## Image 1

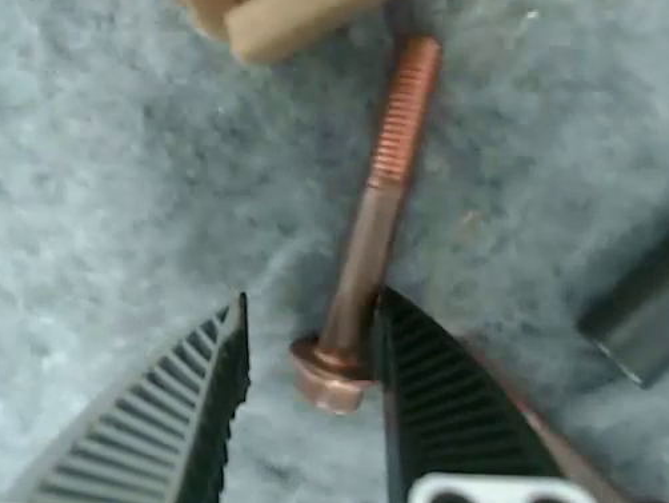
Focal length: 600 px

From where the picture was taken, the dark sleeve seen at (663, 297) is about 12.2 cm away.
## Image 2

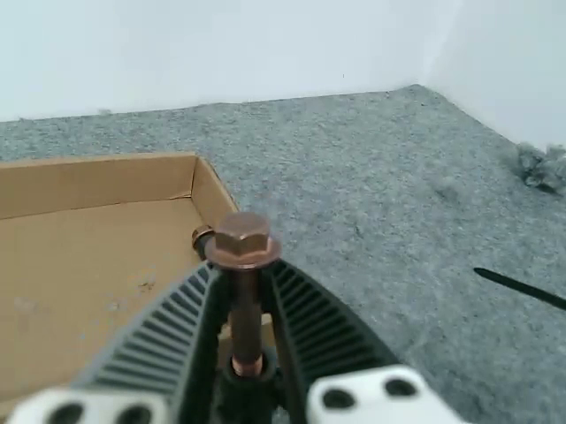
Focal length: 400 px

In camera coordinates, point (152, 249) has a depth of 26.8 cm.
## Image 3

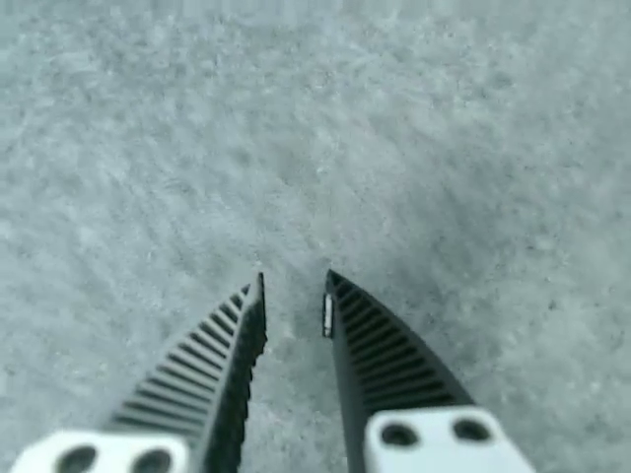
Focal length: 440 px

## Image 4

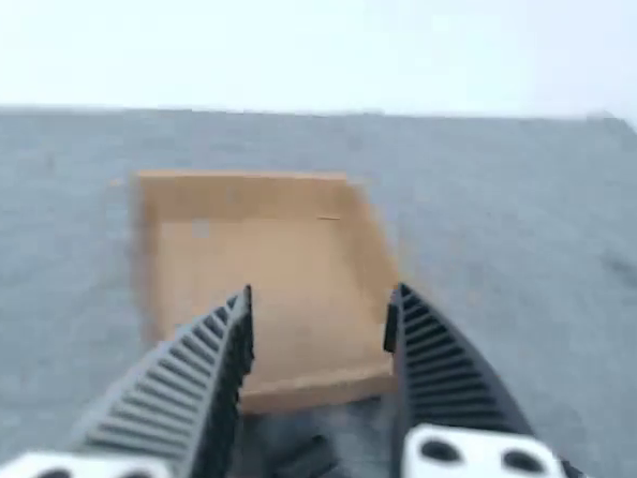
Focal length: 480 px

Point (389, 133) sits 45.9 cm from the camera.
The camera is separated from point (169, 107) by 40.3 cm.
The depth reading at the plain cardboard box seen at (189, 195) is 30.9 cm.
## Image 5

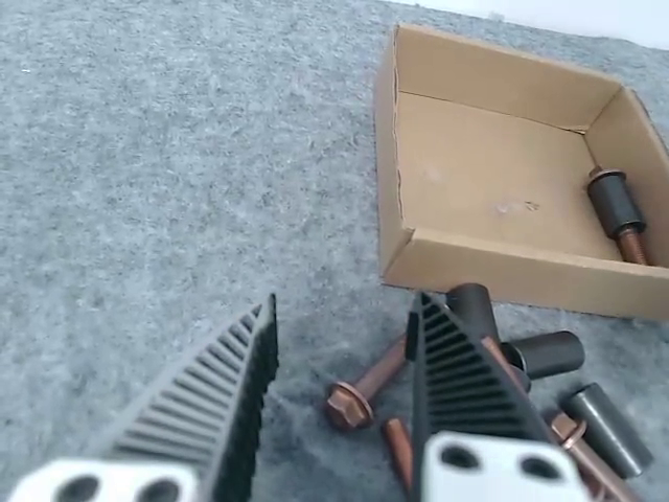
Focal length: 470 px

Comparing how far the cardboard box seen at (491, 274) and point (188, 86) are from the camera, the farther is point (188, 86).
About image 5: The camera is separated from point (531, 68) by 28.0 cm.
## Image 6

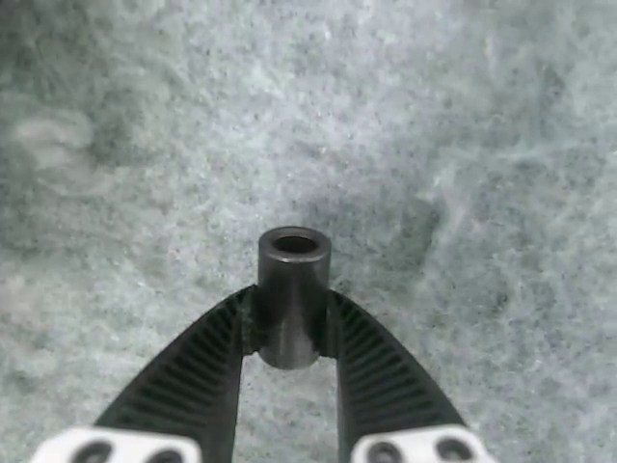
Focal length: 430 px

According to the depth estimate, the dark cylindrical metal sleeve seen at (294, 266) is 11.2 cm from the camera.
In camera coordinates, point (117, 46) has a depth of 12.7 cm.
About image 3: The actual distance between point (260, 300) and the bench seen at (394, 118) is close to 10.2 cm.
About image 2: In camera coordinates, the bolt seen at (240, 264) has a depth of 11.1 cm.
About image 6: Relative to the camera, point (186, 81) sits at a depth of 13.0 cm.
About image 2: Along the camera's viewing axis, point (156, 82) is 39.4 cm out.
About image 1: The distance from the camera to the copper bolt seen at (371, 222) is 12.6 cm.
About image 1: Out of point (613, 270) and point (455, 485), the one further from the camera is point (613, 270).
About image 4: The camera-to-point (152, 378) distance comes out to 9.2 cm.
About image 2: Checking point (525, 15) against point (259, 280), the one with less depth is point (259, 280).
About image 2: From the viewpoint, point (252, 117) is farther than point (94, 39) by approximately 11.0 cm.
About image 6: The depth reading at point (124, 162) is 13.2 cm.
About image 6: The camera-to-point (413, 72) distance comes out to 13.3 cm.
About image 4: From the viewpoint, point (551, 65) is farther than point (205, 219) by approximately 21.0 cm.
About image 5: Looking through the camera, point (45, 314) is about 17.5 cm away.
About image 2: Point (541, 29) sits 49.9 cm from the camera.
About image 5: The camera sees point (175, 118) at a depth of 25.1 cm.
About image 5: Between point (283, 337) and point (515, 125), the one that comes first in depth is point (283, 337).
